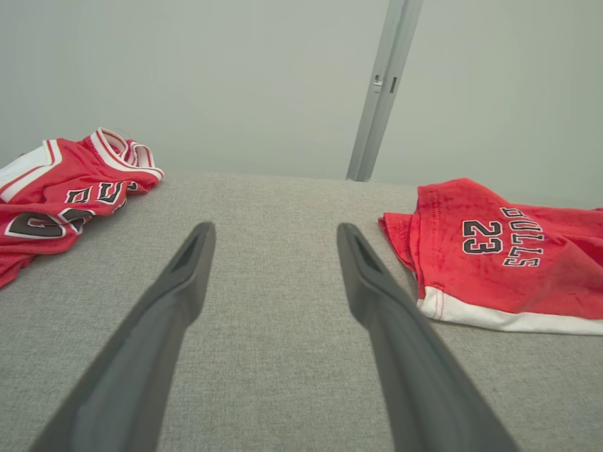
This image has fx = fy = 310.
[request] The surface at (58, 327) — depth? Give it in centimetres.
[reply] Close to 19.4 cm.
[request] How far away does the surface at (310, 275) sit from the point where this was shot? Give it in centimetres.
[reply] Approximately 27.9 cm.
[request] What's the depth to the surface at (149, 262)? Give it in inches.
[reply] It's about 10.1 in away.
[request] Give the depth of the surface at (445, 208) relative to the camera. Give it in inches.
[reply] 12.8 in, roughly.
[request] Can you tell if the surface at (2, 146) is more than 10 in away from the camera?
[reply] Yes.
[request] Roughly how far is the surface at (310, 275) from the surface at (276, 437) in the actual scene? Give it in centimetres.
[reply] The distance is about 13.1 cm.
